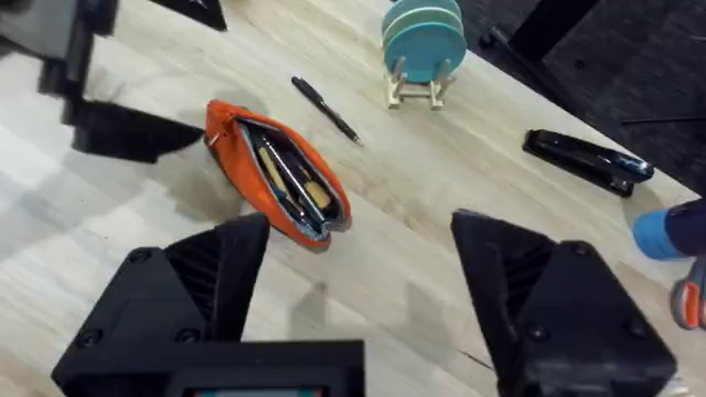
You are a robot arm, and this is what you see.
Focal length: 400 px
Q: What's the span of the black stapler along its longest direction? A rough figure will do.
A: 7 inches
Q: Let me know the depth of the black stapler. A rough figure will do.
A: 24 inches
